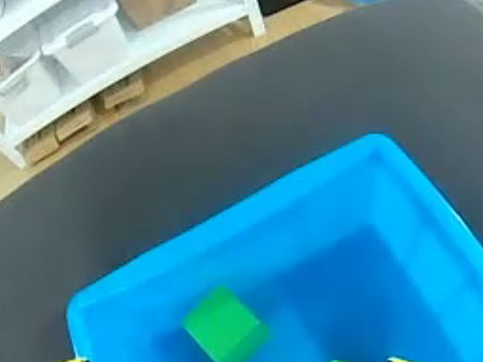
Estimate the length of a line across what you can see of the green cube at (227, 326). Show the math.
True size ≈ 2.9 cm
Endpoints: (203, 350), (246, 308)
Size in the image = √((246 − 203)² + (350 − 308)²) = 60 px
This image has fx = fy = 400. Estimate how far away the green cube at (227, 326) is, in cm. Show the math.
Distance from the camera = focal length × true size / size in the image = 400 × 2.9 / 60 = 19.3 cm
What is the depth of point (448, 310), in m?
0.175
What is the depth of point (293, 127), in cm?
27.8
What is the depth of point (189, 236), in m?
0.171
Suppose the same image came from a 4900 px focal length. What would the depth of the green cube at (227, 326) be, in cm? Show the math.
Distance from the camera = focal length × true size / size in the image = 4900 × 2.9 / 60 = 236.8 cm
